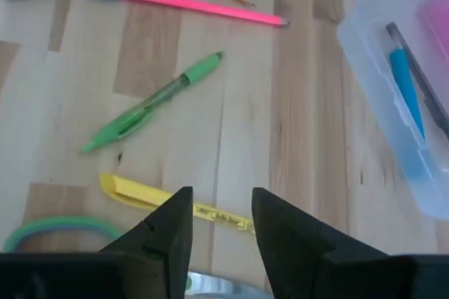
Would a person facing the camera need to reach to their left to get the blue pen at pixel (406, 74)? yes
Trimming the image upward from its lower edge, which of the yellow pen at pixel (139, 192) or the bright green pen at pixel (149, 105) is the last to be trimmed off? the bright green pen
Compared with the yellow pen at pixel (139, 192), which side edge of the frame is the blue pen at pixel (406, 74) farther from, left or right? left
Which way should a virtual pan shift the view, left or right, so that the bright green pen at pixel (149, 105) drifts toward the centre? left
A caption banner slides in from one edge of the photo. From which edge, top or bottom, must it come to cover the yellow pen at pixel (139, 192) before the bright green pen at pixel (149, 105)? bottom
